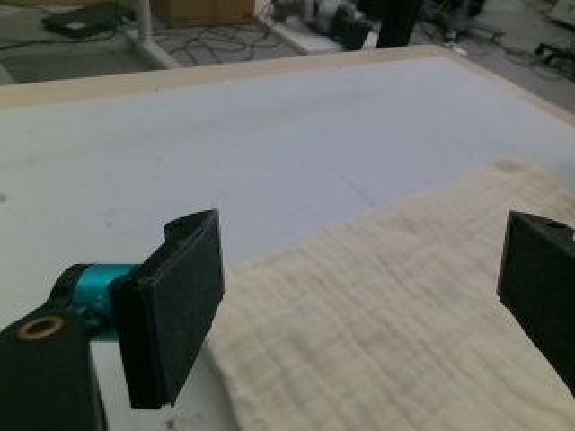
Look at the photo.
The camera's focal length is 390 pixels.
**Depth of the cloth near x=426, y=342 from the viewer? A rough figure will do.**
19 cm

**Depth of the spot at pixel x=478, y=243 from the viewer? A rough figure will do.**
24 cm

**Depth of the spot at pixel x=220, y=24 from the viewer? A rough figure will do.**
228 cm

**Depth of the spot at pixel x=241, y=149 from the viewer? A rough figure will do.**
28 cm

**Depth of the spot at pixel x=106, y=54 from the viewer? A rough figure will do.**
179 cm

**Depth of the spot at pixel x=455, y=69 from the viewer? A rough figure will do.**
49 cm

